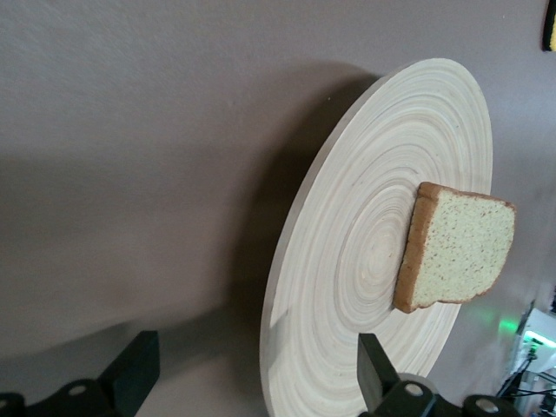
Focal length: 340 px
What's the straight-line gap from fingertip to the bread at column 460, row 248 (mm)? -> Looks like 233 mm.
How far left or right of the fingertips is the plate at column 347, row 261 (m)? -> Around 0.059 m right.
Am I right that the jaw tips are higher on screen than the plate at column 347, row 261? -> Nope.
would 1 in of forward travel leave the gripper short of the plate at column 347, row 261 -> yep
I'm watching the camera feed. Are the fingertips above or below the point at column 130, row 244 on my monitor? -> The fingertips appear below the point at column 130, row 244 in the photo.
